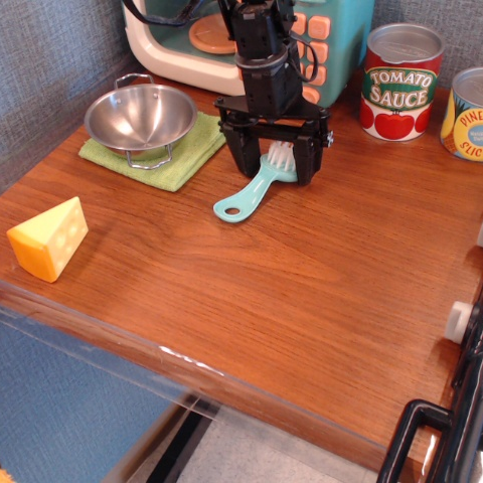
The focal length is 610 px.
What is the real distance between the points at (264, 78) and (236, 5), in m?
0.058
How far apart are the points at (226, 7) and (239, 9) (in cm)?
0.9
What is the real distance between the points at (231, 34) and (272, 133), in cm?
8.6
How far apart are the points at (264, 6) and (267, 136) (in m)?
0.106
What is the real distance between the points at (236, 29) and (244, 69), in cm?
2.9
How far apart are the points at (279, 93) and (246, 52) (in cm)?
4.0
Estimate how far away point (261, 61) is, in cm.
44.7
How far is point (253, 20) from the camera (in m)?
0.429
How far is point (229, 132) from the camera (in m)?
0.507
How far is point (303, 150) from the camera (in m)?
0.483
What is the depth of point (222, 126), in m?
0.508
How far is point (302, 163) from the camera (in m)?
0.494
